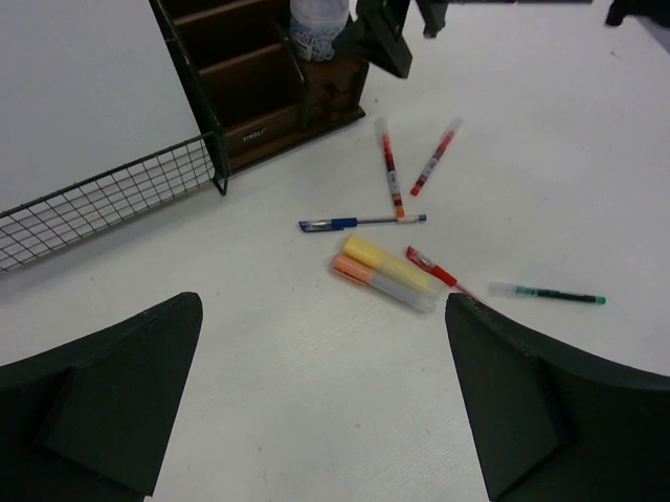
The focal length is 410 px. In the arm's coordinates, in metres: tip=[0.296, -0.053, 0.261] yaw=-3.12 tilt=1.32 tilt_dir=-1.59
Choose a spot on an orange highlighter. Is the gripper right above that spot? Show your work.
Orange highlighter: at (348, 267)
Where the gripper would land: (292, 389)
Error right in the image ≈ 0.052 m
Error up in the image ≈ 0.121 m
Image right, in the arm's axes = (cos(yaw), sin(yaw)) = (cos(-3.12), sin(-3.12)) = (-1.000, -0.022)
Image up, in the arm's axes = (-sin(yaw), cos(yaw)) = (0.022, -1.000)
Move = error right × image right + error up × image up = 0.052 × (-1.000, -0.022) + 0.121 × (0.022, -1.000) = (-0.049, -0.122) m
Goal = tip + move = (0.296, -0.053) + (-0.049, -0.122) = (0.247, -0.175) m
Length of the move = √((-0.049)² + (-0.122)²) = 0.131 m
Lined up (within 0.02 m)? 0.131 ≥ 0.02, so no
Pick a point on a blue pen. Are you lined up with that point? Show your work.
Blue pen: at (338, 224)
Where the gripper would land: (292, 389)
Error right in the image ≈ 0.043 m
Error up in the image ≈ 0.176 m
Image right, in the arm's axes = (cos(yaw), sin(yaw)) = (cos(-3.12), sin(-3.12)) = (-1.000, -0.022)
Image up, in the arm's axes = (-sin(yaw), cos(yaw)) = (0.022, -1.000)
Move = error right × image right + error up × image up = 0.043 × (-1.000, -0.022) + 0.176 × (0.022, -1.000) = (-0.039, -0.177) m
Goal = tip + move = (0.296, -0.053) + (-0.039, -0.177) = (0.257, -0.230) m
Length of the move = √((-0.039)² + (-0.177)²) = 0.181 m
Lined up (within 0.02 m)? 0.181 ≥ 0.02, so no
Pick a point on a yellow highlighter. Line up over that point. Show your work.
Yellow highlighter: at (357, 248)
Where the gripper would land: (292, 389)
Error right in the image ≈ 0.062 m
Error up in the image ≈ 0.144 m
Image right, in the arm's axes = (cos(yaw), sin(yaw)) = (cos(-3.12), sin(-3.12)) = (-1.000, -0.022)
Image up, in the arm's axes = (-sin(yaw), cos(yaw)) = (0.022, -1.000)
Move = error right × image right + error up × image up = 0.062 × (-1.000, -0.022) + 0.144 × (0.022, -1.000) = (-0.059, -0.145) m
Goal = tip + move = (0.296, -0.053) + (-0.059, -0.145) = (0.237, -0.198) m
Length of the move = √((-0.059)² + (-0.145)²) = 0.157 m
Lined up before the move (within 0.02 m)? 0.157 ≥ 0.02, so no
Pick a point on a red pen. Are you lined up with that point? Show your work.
Red pen: at (415, 256)
Where the gripper would land: (292, 389)
Error right in the image ≈ 0.130 m
Error up in the image ≈ 0.144 m
Image right, in the arm's axes = (cos(yaw), sin(yaw)) = (cos(-3.12), sin(-3.12)) = (-1.000, -0.022)
Image up, in the arm's axes = (-sin(yaw), cos(yaw)) = (0.022, -1.000)
Move = error right × image right + error up × image up = 0.130 × (-1.000, -0.022) + 0.144 × (0.022, -1.000) = (-0.127, -0.147) m
Goal = tip + move = (0.296, -0.053) + (-0.127, -0.147) = (0.169, -0.200) m
Length of the move = √((-0.127)² + (-0.147)²) = 0.194 m
Lined up (within 0.02 m)? 0.194 ≥ 0.02, so no
